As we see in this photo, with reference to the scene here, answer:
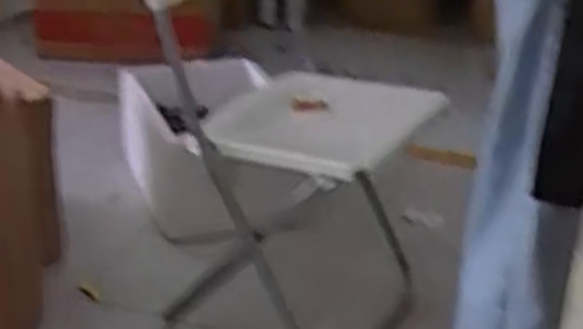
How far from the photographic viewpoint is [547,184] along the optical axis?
1.20 meters

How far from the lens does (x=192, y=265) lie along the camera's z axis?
2.21 meters

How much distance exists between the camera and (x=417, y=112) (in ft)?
6.01

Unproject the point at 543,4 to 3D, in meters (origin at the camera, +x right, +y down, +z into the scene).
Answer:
(0.291, -0.185, 1.164)

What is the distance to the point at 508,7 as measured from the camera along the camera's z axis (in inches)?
47.96

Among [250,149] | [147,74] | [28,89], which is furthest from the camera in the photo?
[147,74]

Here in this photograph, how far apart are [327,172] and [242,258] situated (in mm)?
590

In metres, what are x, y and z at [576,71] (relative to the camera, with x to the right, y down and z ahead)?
(0.340, -0.110, 1.203)

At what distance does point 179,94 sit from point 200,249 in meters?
0.49

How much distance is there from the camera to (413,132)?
180.3cm

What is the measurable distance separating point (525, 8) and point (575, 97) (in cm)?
13.1

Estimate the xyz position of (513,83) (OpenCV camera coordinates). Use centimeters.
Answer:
(27.4, -10.0, 124.5)

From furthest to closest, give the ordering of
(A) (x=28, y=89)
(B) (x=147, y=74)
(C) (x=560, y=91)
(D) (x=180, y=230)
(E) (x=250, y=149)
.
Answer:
1. (B) (x=147, y=74)
2. (D) (x=180, y=230)
3. (A) (x=28, y=89)
4. (E) (x=250, y=149)
5. (C) (x=560, y=91)

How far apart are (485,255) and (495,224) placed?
2.17 inches

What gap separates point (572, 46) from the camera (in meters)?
1.19

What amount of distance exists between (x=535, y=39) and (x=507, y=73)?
55 mm

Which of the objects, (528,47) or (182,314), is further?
(182,314)

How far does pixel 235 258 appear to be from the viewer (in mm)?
2085

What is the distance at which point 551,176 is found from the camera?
1218mm

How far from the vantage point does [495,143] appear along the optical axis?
130.6cm

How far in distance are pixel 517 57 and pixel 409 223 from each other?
117.4 centimetres

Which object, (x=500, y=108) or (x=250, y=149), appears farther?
(x=250, y=149)

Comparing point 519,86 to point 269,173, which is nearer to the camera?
point 519,86
